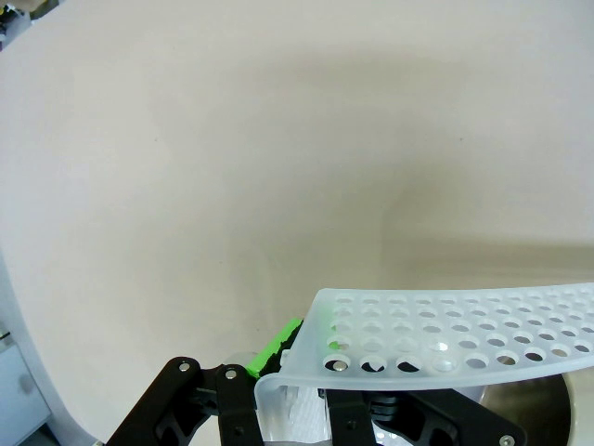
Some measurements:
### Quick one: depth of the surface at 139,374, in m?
0.282 metres

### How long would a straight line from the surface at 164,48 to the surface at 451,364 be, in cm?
22.1 centimetres

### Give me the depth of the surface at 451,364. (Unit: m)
0.092 metres

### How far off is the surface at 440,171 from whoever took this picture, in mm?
155 millimetres

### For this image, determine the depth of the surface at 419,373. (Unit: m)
0.087 metres

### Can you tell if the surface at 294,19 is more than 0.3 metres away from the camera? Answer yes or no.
no

